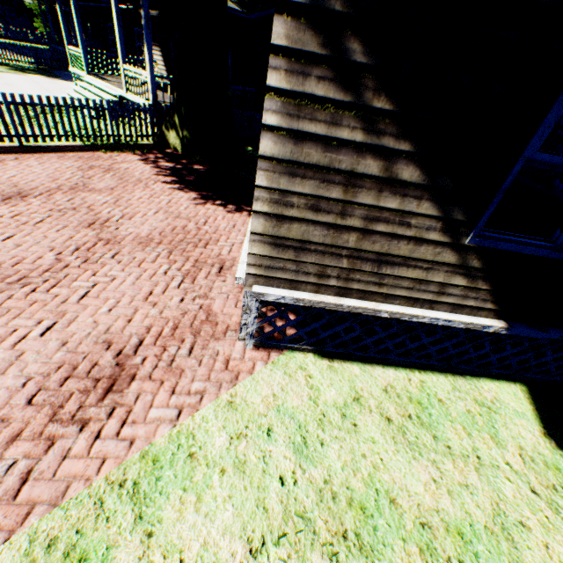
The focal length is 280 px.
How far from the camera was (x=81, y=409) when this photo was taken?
110 inches

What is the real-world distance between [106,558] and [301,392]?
2.12 m

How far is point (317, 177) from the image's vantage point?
240cm

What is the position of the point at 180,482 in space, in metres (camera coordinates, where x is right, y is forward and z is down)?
(-0.88, 2.46, 1.76)

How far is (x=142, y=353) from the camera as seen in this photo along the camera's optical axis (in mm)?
3416

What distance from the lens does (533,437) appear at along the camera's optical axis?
134 inches

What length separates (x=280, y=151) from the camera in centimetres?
229

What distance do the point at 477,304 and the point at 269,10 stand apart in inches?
551

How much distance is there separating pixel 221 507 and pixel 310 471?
86 centimetres

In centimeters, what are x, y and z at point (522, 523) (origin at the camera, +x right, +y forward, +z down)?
(229, 266, 229)

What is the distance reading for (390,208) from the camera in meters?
2.55

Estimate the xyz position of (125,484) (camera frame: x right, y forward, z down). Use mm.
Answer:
(-1325, 2389, 1721)

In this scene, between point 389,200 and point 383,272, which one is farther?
point 383,272

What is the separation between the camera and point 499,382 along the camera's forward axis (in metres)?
4.03

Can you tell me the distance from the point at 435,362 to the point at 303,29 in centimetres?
407

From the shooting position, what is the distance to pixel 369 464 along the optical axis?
2.85 metres

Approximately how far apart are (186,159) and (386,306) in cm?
908

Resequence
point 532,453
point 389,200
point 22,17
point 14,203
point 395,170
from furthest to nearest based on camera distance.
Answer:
point 22,17 → point 14,203 → point 532,453 → point 389,200 → point 395,170

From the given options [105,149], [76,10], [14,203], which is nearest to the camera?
[14,203]

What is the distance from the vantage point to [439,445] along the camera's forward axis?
314 cm

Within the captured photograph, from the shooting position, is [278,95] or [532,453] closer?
[278,95]

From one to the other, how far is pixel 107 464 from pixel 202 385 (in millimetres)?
1054

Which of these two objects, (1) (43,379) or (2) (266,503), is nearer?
(2) (266,503)
